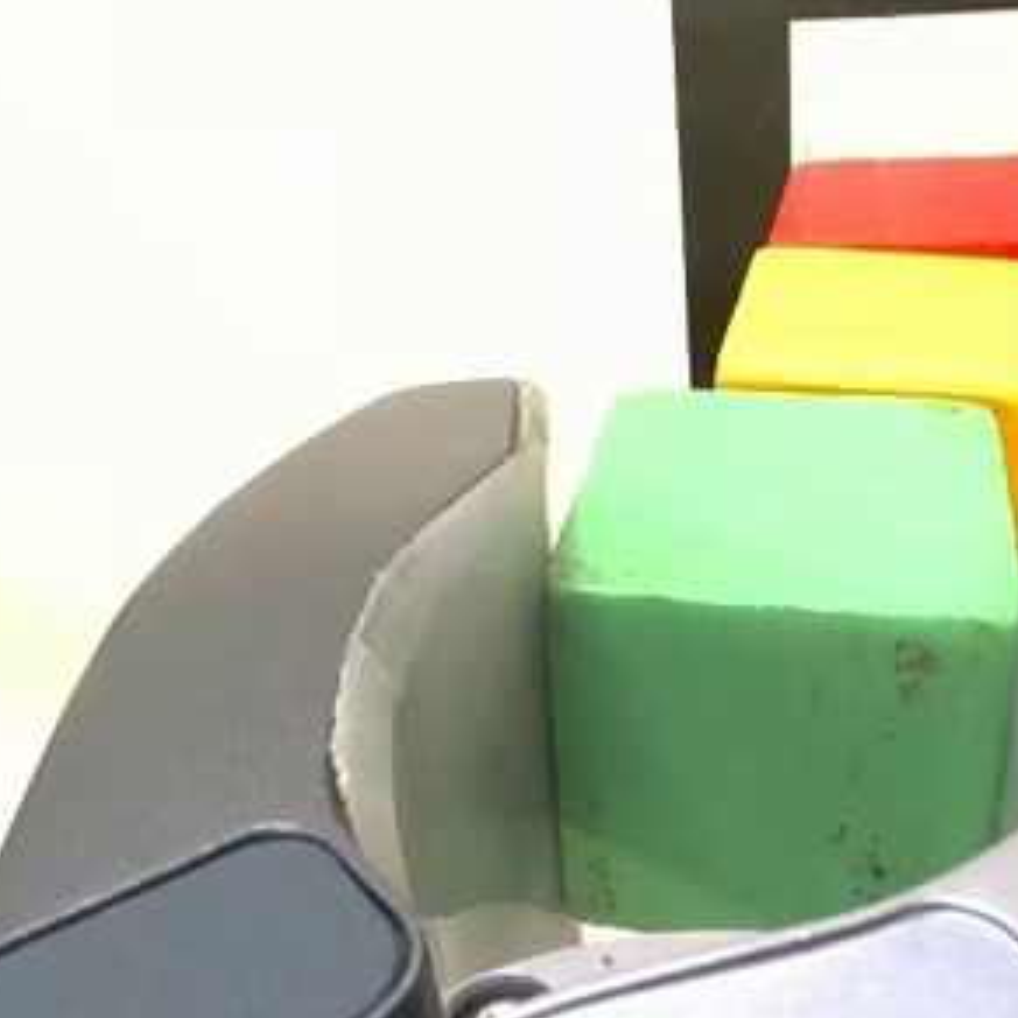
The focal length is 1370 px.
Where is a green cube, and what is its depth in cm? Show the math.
Position in the image: (781, 624)
Opposite edges: (550, 661), (1016, 661)
Span in the image = 1016 − 550 = 466 px
Actual span ≈ 3.6 cm
Depth = focal length × actual span ÷ span in the image = 1370 × 3.6 ÷ 466 = 10.6 cm
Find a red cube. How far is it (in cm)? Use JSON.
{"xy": [998, 208], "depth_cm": 18.9}
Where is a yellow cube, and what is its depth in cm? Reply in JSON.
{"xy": [921, 327], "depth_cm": 15.9}
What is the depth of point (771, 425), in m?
0.126
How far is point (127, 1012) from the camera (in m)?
0.066
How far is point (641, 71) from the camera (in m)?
0.217
